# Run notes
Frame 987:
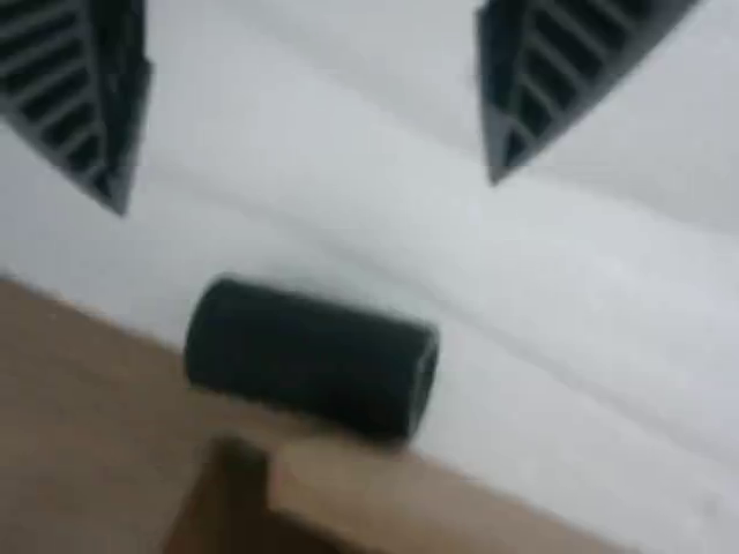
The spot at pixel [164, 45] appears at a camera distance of 16.8 cm.
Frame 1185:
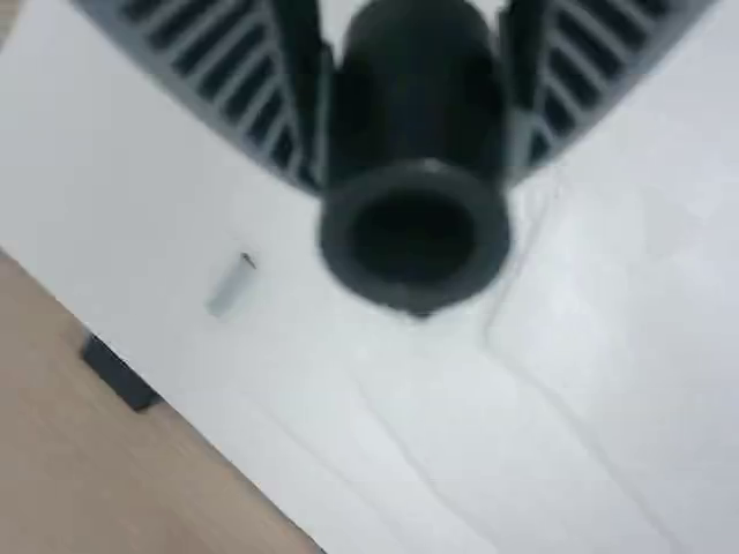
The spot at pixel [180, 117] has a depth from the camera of 33.8 cm.
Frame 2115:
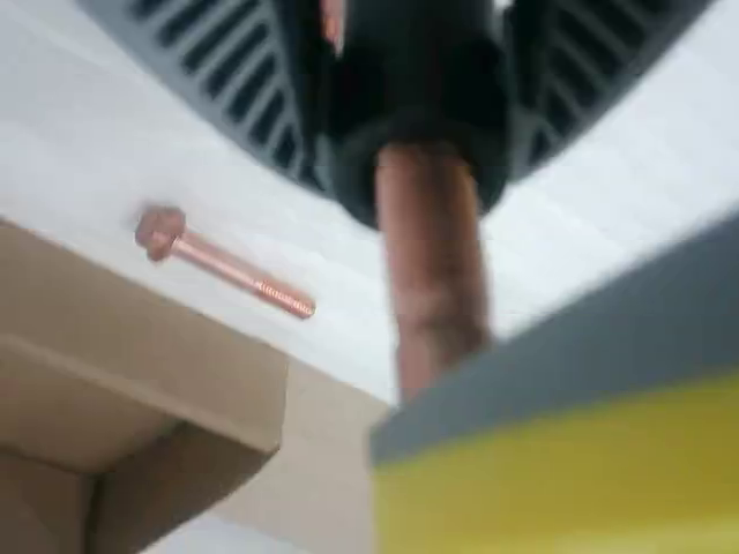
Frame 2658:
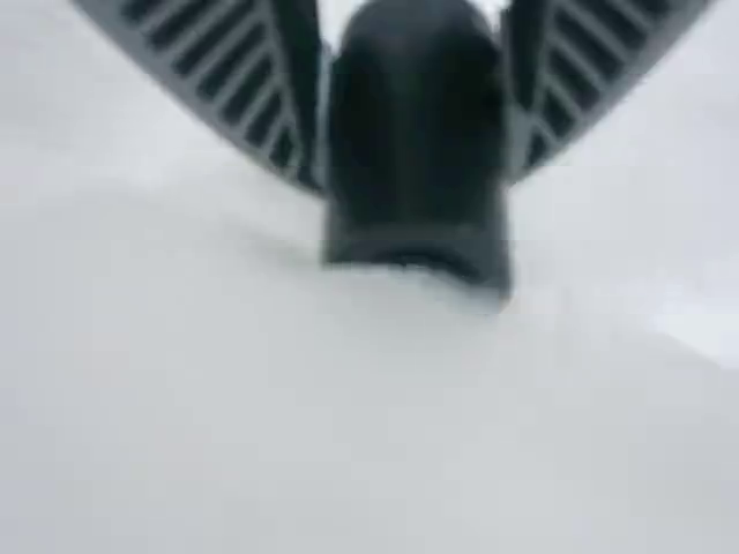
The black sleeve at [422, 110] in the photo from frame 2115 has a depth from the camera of 9.6 cm.
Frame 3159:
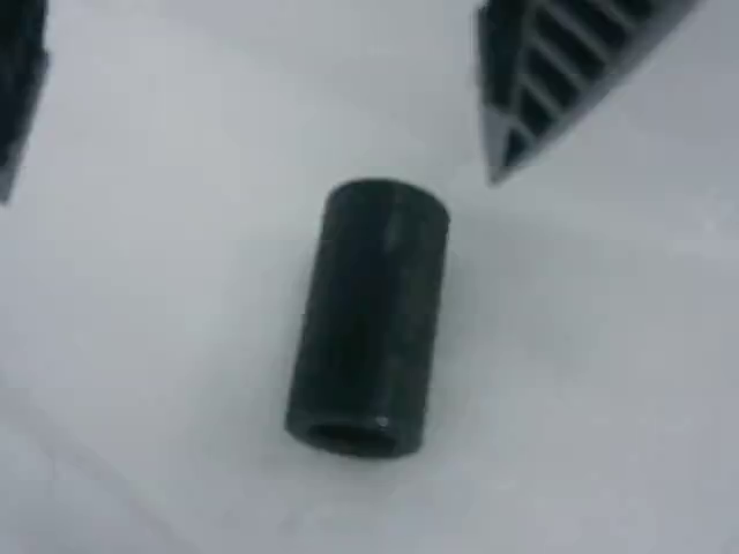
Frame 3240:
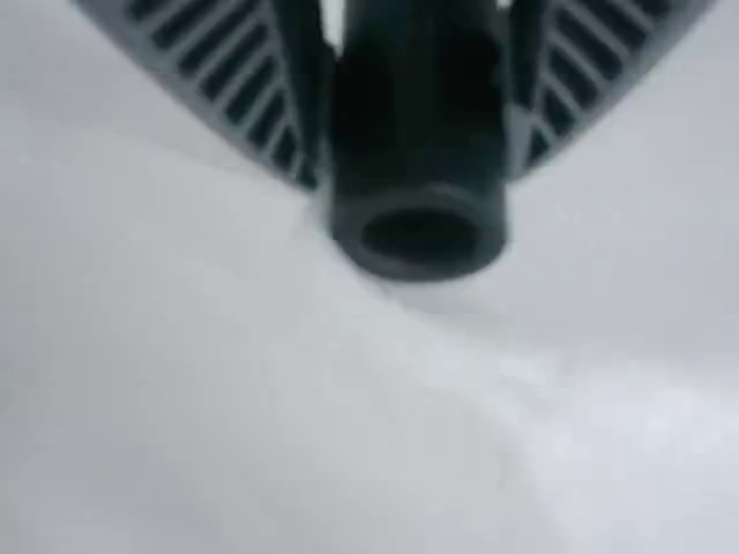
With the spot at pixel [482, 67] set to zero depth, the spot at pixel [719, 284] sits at 10.7 cm.
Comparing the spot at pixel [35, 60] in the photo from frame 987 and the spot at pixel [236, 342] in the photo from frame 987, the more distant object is the spot at pixel [236, 342] in the photo from frame 987.
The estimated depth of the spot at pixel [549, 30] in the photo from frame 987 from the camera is 6.3 cm.
